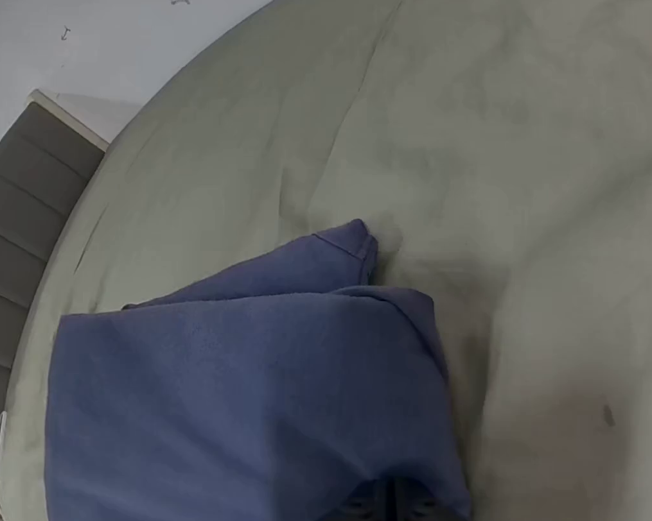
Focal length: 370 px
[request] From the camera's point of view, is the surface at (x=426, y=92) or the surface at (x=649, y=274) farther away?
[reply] surface at (x=426, y=92)
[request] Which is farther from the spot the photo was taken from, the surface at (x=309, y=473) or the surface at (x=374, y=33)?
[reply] surface at (x=374, y=33)
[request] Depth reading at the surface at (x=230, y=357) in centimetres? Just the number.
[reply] 12.2
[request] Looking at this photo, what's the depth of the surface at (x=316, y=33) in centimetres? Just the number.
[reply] 37.2
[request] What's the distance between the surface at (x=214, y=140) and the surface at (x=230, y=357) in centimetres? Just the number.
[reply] 27.8
